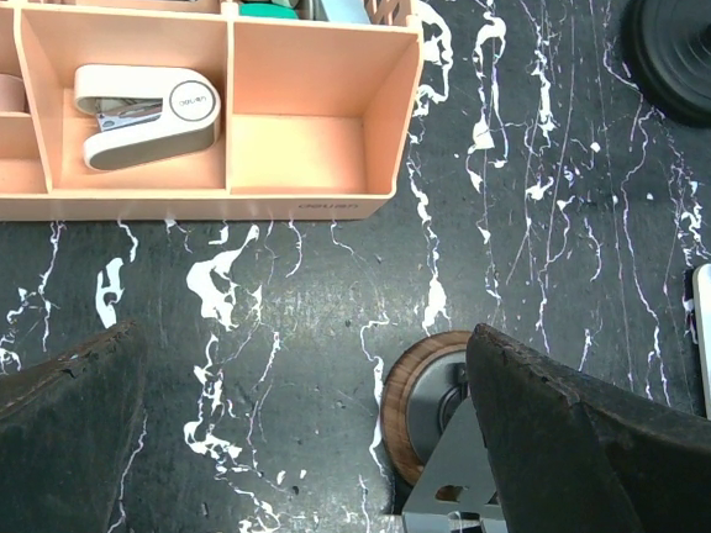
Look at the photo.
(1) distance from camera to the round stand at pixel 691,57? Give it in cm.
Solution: Roughly 37.1 cm.
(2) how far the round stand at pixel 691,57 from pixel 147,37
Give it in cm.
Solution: Roughly 34.8 cm.
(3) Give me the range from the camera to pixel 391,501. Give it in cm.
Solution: Roughly 28.8 cm.
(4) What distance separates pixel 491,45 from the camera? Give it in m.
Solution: Roughly 0.353 m.
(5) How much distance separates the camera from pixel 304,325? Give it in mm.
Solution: Roughly 291 mm.
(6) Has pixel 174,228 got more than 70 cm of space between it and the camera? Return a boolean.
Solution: False
